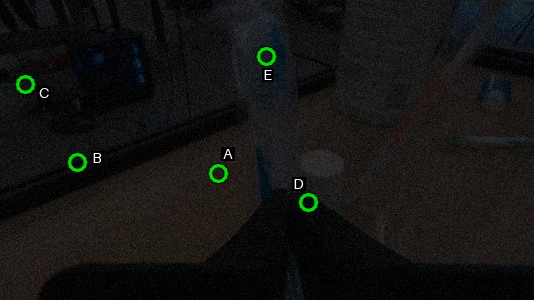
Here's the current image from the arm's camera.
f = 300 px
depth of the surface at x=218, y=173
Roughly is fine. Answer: 29 cm
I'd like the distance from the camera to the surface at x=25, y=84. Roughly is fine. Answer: 252 cm
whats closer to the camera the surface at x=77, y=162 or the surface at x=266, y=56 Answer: The surface at x=266, y=56
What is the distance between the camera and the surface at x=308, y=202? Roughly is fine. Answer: 9 cm
